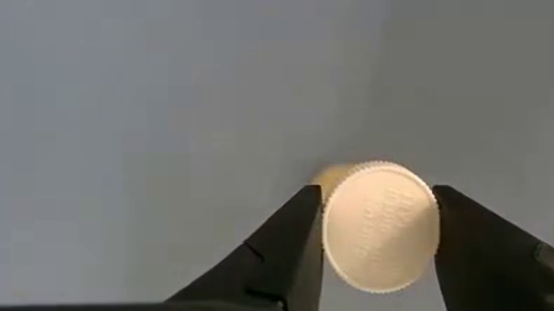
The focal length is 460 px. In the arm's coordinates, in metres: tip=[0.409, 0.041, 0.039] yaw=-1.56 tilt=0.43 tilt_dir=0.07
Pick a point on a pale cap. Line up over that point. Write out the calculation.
Pale cap: pixel (380, 227)
Spot straight below the gripper: (387, 210)
Error right in the image: about -0.002 m
Error up in the image: about -0.002 m
Image right, in the arm's axes = (cos(yaw), sin(yaw)) = (cos(-1.56), sin(-1.56)) = (0.011, -1.000)
Image up, in the arm's axes = (-sin(yaw), cos(yaw)) = (1.000, 0.011)
Move = error right * image right + error up * image up = -0.002 * (0.011, -1.000) + (-0.002) * (1.000, 0.011) = (-0.002, 0.002) m
Target = tip + move = (0.409, 0.041) + (-0.002, 0.002) = (0.407, 0.043) m
Distance to move = sqrt((-0.002)^2 + 0.002^2) = 0.003 m
Lined up already (within 0.02 m)? 0.003 < 0.02, so yes
